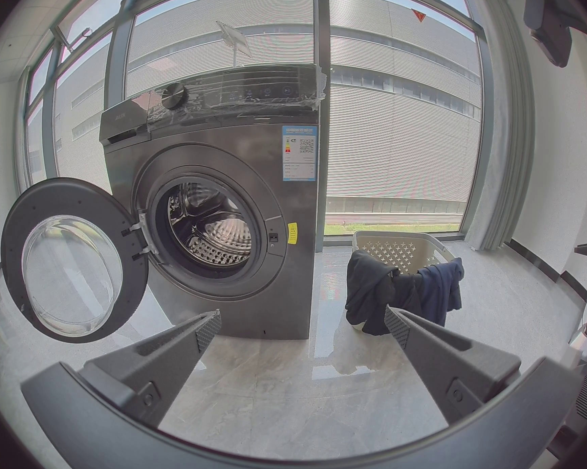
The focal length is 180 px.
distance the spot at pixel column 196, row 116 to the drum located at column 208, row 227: 533 mm.
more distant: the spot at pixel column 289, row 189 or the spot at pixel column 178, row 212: The spot at pixel column 178, row 212.
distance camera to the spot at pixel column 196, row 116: 280 mm.
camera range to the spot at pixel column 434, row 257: 609 mm.
